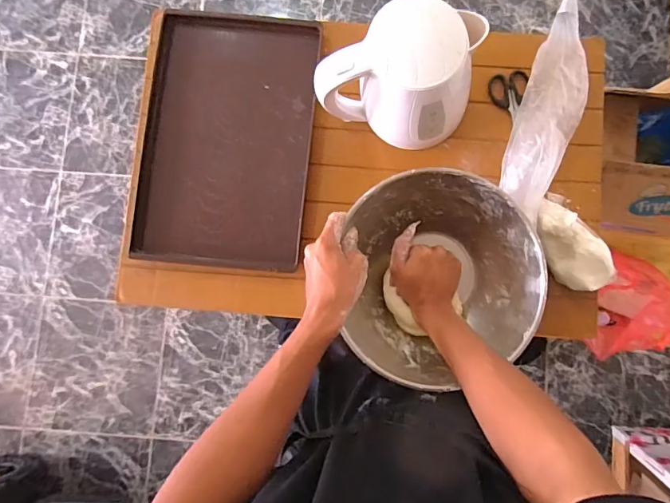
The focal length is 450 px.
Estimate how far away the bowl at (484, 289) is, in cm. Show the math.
Edge pixels: (443, 169), (443, 391)
True span: about 29.0 cm
Span in the image = 391 - 169 = 222 px
Distance from the camera = focal length * true span / span in the image = 450 * 29.0 / 222 = 58.8 cm
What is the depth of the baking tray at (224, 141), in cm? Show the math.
Edge pixels: (237, 16), (212, 266)
True span: about 36.5 cm
Span in the image = sqrt((237 - 212)^2 + (266 - 16)^2) = 251 px
Distance from the camera = focal length * true span / span in the image = 450 * 36.5 / 251 = 65.4 cm
